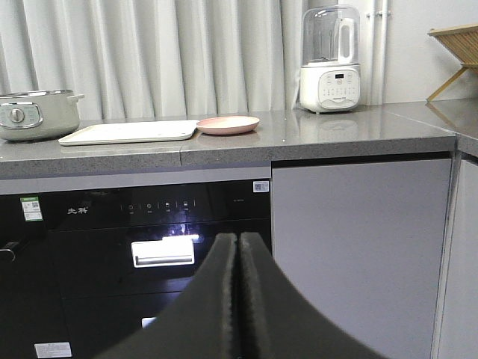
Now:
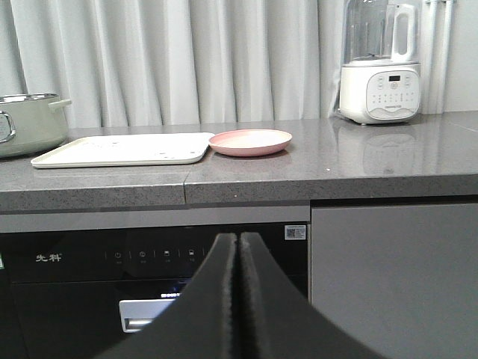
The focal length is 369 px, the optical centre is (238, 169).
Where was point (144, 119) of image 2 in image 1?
[139, 112]
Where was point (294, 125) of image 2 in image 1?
[264, 115]
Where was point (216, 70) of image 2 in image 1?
[199, 71]
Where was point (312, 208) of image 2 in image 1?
[273, 168]
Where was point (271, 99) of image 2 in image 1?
[245, 94]
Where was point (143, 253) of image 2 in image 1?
[149, 205]
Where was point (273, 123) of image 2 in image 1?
[247, 113]
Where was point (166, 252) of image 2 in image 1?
[167, 204]
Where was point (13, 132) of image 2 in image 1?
[41, 119]
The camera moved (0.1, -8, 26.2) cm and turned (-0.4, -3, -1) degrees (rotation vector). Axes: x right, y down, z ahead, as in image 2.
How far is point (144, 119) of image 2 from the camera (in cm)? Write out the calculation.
Same point in image 1: (139, 112)
Lens distortion: small
With the camera's turn undone = (139, 112) rotated by (0.4, 3, 1) degrees = (160, 109)
Parallax in x = 160 - 144 = 16 px
Pixels from centre = 160 - 238 = -78 px
Depth = (focal length · move right - pixels from centre · move ahead) / parallax = (369 · 0.1 - (-78) · 26.2) / 16 = (36.9 - (-2043.6)) / 16 = 2080.5 / 16 = 130.0 cm
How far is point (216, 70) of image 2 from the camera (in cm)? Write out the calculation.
Same point in image 1: (199, 71)
Lens distortion: small
With the camera's turn undone = (199, 71) rotated by (0.4, 3, 1) degrees = (220, 68)
Parallax in x = 220 - 216 = 4 px, too small to triangulate
Depth by eye ≈ 124.5 cm
